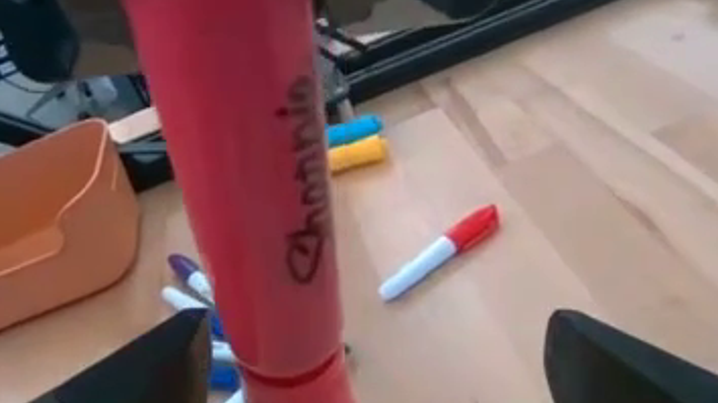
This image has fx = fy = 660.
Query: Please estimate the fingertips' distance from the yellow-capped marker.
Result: 39.3 cm.
